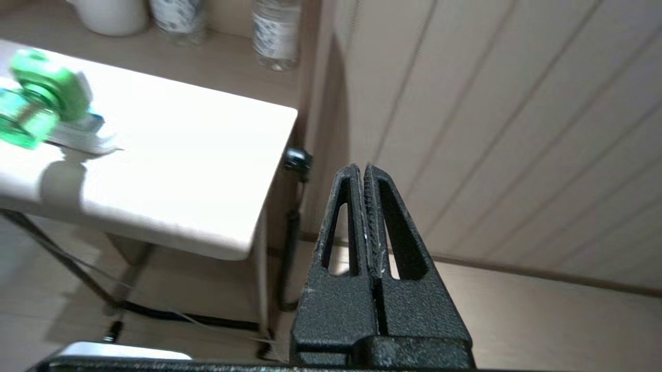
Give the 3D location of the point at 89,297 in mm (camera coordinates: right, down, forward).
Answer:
(-630, 297, 867)

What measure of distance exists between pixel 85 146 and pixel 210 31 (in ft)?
0.866

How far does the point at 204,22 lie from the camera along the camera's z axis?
0.498m

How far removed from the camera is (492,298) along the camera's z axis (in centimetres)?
110.8

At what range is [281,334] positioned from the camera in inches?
33.60

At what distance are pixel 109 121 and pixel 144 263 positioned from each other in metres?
0.719

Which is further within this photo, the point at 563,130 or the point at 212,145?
the point at 563,130

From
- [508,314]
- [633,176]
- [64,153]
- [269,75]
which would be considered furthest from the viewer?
[508,314]

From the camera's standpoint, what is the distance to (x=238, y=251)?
31.1 cm

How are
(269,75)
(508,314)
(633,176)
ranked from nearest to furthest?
(269,75)
(633,176)
(508,314)

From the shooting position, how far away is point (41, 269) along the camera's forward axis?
0.896 metres

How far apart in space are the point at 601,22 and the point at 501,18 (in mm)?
134

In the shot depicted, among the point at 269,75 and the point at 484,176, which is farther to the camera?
the point at 484,176

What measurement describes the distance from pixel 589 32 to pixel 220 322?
0.955m

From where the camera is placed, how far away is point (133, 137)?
1.223ft

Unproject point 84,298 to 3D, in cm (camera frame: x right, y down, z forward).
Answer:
(-64.3, 29.8, 86.6)

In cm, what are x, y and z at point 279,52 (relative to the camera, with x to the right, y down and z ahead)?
(-7.4, -18.8, 47.7)

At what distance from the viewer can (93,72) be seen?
0.431m

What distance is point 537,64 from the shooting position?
0.517 meters

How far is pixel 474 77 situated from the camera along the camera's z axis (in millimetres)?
547

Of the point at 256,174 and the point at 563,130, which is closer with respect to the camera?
the point at 256,174

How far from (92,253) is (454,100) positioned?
1052 millimetres

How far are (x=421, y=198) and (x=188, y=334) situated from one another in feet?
2.229
